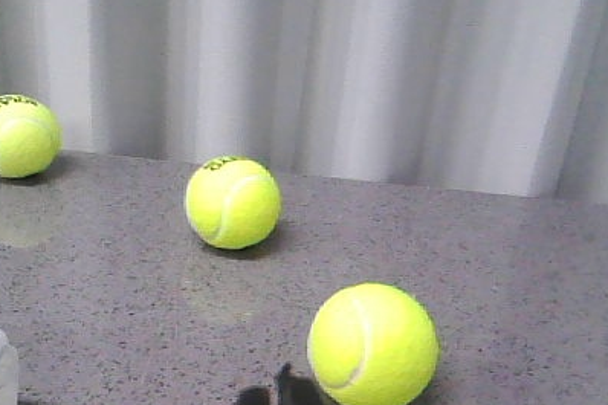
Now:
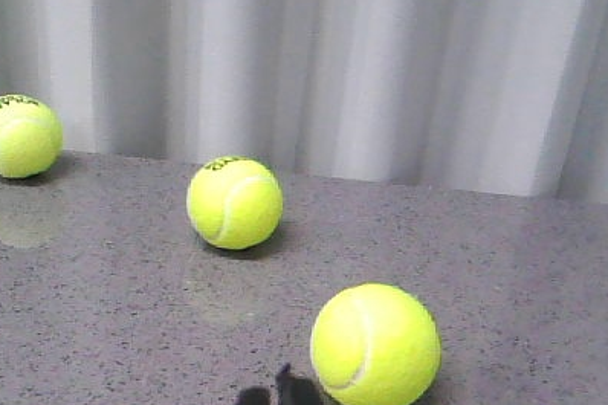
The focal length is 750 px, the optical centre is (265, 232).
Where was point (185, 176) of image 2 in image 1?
[183, 176]
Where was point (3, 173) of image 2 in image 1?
[2, 173]
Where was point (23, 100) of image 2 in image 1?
[21, 100]
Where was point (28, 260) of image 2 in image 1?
[26, 260]
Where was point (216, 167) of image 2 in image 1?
[214, 167]
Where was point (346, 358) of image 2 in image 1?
[343, 357]
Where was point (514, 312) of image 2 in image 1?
[512, 312]
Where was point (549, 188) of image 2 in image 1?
[547, 188]
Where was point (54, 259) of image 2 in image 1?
[52, 258]
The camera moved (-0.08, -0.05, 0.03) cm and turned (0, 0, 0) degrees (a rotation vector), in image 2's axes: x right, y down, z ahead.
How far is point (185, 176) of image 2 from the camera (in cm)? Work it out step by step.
In image 1: (183, 176)
Lens distortion: small
Without the rotation = (183, 176) rotated by (0, 0, 0) degrees = (183, 176)
Parallax in x = 183 − 185 = -2 px, too small to triangulate
Estimated depth ≈ 66.0 cm
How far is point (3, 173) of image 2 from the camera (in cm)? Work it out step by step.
In image 1: (2, 173)
Lens distortion: small
Without the rotation = (2, 173) rotated by (0, 0, 0) degrees = (2, 173)
Parallax in x = 2 − 3 = -1 px, too small to triangulate
Estimated depth ≈ 60.3 cm
